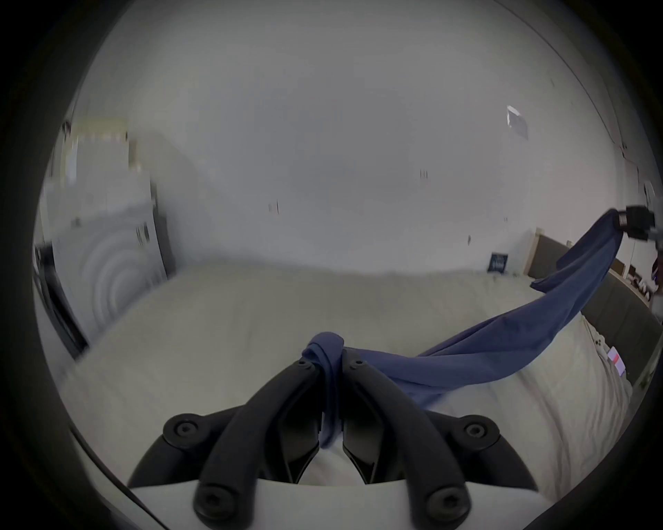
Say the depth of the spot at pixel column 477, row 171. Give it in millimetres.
732 mm
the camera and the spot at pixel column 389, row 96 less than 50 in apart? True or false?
true
